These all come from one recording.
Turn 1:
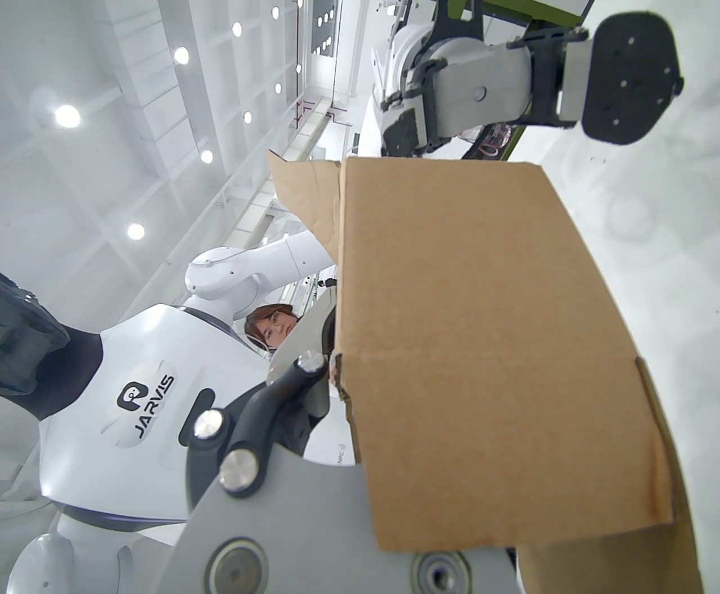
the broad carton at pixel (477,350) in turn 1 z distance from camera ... 0.2 ft
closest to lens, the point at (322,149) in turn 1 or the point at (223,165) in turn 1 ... The point at (223,165) in turn 1
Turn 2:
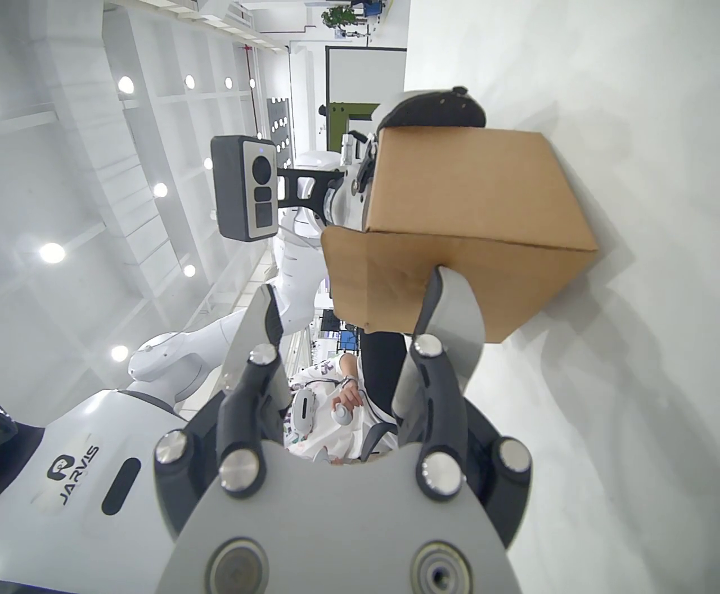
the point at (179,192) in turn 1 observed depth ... 14.6 ft
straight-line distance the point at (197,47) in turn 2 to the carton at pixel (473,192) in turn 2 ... 21.8 ft
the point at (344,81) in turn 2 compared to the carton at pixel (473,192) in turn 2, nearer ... The carton at pixel (473,192) in turn 2
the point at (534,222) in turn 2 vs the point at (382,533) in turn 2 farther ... The point at (534,222) in turn 2
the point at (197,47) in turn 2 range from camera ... 14.6 ft
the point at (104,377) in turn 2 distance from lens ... 12.3 ft
